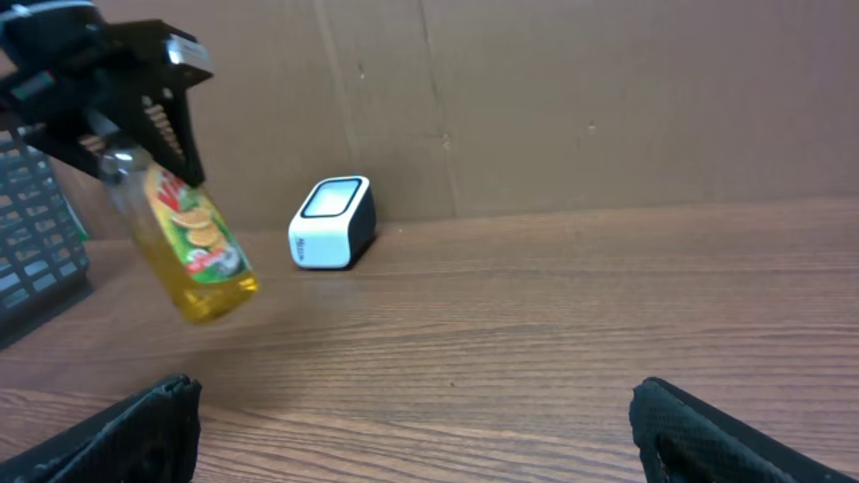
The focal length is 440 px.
The bottle at (x=185, y=242) is located 25.2 cm from the end effector's fingertips.
